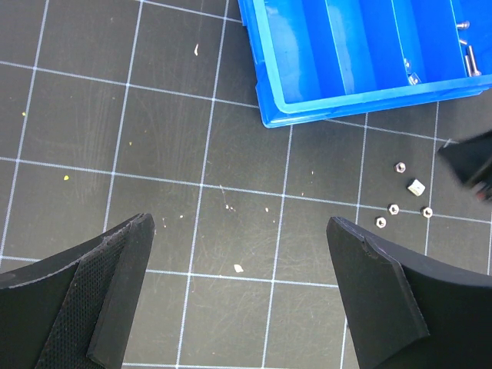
Would lifting the bright blue rectangular plastic tray at (328,57) straight up in the picture leave it on the right side of the image? yes
Is the hex nut at (393,209) in the direction the gripper goes when it moves left in the camera image? no
